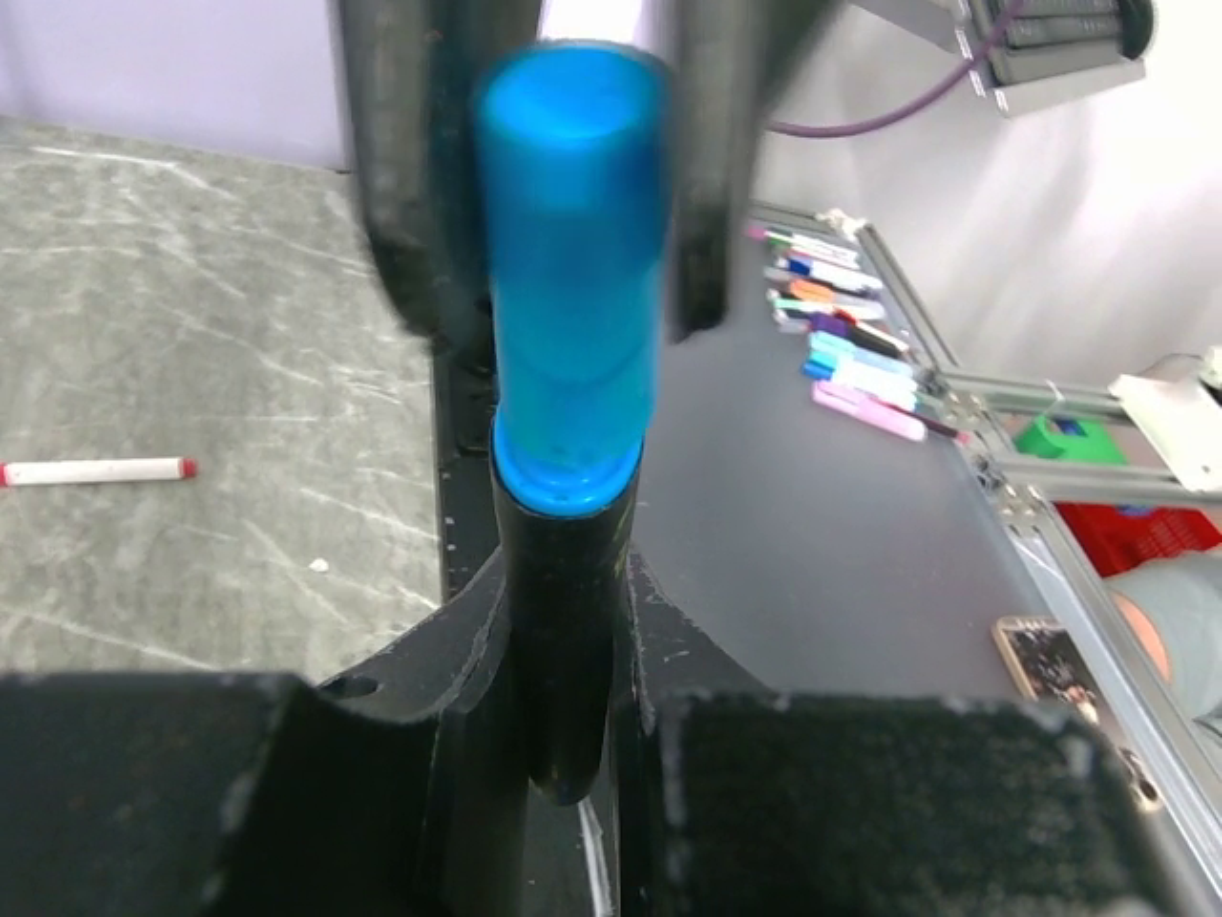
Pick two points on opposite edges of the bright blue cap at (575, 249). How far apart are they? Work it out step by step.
Physical span ≈ 4.5 cm
Edge pixels: (568, 44), (586, 512)
Span in the image = √((586 − 568)² + (512 − 44)²) = 468 px
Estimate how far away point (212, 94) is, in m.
0.673
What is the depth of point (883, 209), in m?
1.041
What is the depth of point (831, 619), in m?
0.545
